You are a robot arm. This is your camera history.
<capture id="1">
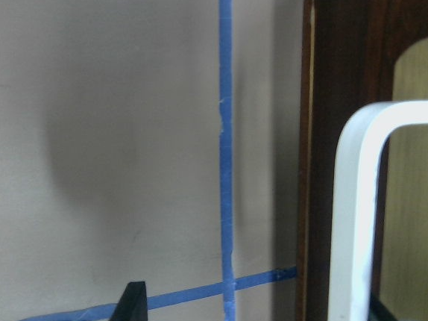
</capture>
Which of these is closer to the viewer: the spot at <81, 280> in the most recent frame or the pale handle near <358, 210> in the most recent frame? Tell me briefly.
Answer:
The pale handle near <358, 210> in the most recent frame, I think.
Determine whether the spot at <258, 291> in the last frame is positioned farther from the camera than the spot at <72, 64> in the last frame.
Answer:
Yes.
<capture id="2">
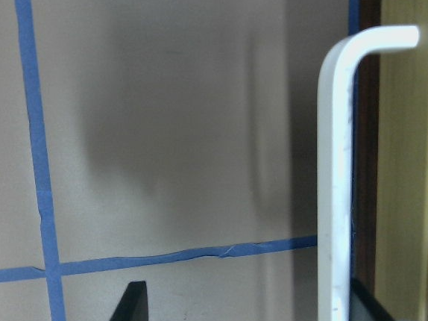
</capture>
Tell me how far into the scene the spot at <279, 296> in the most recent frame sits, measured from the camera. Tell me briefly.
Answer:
Depth: 29.7 centimeters.
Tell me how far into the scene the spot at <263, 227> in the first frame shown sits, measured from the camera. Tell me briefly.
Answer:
28.3 centimeters.
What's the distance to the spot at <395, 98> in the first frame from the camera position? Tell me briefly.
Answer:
About 16.6 centimeters.
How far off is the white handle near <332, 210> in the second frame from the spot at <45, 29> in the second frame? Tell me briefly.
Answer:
Looks like 21.8 centimeters.
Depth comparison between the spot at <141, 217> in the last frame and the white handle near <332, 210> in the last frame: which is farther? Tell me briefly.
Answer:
My answer is the spot at <141, 217> in the last frame.
